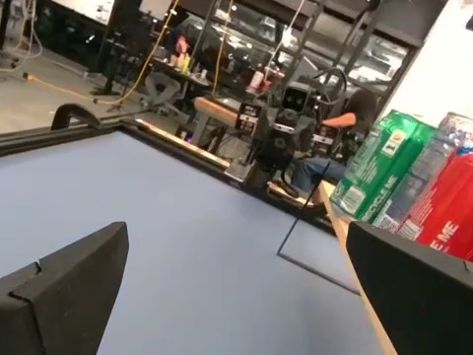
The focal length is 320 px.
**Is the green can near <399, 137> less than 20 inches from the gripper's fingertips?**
yes

